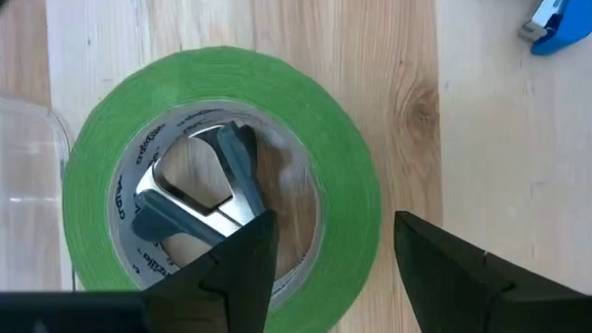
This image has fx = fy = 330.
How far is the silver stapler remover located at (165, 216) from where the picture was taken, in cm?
Approx. 12.5 centimetres.
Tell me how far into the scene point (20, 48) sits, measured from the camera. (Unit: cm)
Approx. 16.0 centimetres.
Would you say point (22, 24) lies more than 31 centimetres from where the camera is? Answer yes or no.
No.
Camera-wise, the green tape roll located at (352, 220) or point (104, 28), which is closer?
The green tape roll located at (352, 220).
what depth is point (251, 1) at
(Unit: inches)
Approx. 5.7 inches.
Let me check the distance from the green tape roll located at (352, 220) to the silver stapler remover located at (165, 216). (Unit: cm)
Approx. 6.8 centimetres.
